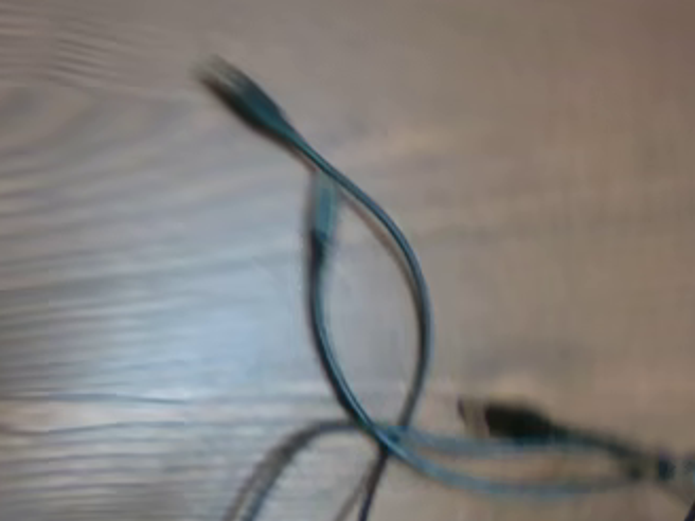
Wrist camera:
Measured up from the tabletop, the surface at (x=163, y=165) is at 0.0 cm.
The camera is 28.2 cm above the tabletop.
